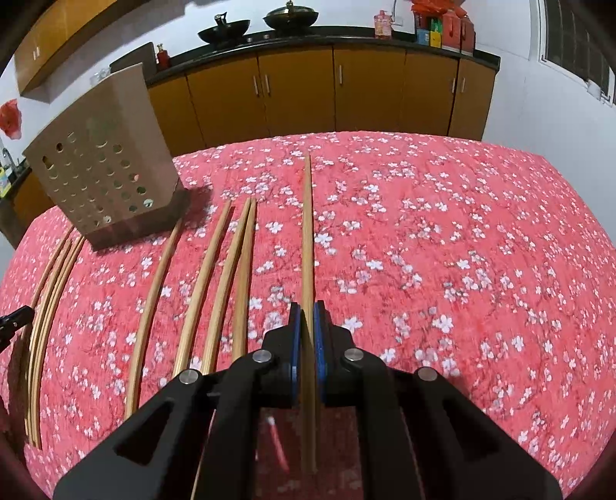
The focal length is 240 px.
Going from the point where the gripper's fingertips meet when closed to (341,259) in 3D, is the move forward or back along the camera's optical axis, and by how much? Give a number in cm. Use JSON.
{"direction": "forward", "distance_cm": 2.6}

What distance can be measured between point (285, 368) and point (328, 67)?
1317 millimetres

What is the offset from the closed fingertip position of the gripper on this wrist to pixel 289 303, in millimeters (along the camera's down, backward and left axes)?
(-5, -9, 12)

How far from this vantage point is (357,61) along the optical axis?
3.047 feet

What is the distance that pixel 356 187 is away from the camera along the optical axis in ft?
0.669

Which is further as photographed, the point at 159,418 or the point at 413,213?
the point at 413,213

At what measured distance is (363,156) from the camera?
24.0cm

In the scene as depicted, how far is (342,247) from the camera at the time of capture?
0.162 metres

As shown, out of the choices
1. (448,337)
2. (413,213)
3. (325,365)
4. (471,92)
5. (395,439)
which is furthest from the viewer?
(471,92)

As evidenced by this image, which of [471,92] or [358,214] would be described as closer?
[358,214]

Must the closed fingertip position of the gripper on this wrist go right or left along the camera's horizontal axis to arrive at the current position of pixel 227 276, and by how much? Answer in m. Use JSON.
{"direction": "left", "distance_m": 0.053}

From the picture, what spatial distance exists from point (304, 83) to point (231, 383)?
1309 millimetres

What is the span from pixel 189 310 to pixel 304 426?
0.316ft

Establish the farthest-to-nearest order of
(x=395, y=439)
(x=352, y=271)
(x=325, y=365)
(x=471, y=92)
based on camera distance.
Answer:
(x=471, y=92)
(x=352, y=271)
(x=325, y=365)
(x=395, y=439)

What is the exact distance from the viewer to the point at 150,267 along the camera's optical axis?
16.1 cm

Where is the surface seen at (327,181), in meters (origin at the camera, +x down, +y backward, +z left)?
(-0.063, -0.212, -0.019)

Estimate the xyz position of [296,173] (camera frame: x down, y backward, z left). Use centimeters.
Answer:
(-7.5, -22.4, 1.1)

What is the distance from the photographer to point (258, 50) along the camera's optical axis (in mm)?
838

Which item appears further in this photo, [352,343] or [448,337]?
[448,337]

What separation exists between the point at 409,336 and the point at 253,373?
88mm

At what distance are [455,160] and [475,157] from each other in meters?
0.050

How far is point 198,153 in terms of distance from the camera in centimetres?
27.8

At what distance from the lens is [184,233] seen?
0.183m

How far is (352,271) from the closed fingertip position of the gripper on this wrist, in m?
0.040

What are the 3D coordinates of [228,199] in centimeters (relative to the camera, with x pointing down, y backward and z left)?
(-4.7, -20.7, 7.2)

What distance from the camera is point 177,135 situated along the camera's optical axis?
1099 mm
